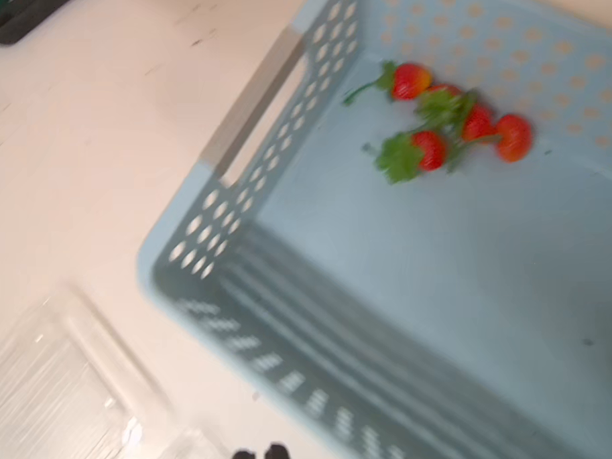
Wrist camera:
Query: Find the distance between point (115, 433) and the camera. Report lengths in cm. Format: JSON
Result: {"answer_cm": 26.4}
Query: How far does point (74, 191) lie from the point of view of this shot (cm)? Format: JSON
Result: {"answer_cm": 30.5}
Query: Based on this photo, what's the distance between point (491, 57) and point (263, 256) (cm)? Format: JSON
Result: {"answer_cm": 16.7}
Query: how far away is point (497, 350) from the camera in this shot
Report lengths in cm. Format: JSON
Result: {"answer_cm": 27.2}
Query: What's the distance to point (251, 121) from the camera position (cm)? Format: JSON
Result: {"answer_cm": 22.7}
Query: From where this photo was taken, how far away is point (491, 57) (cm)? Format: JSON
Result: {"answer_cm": 26.4}
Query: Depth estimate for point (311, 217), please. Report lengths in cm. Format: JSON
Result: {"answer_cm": 29.2}
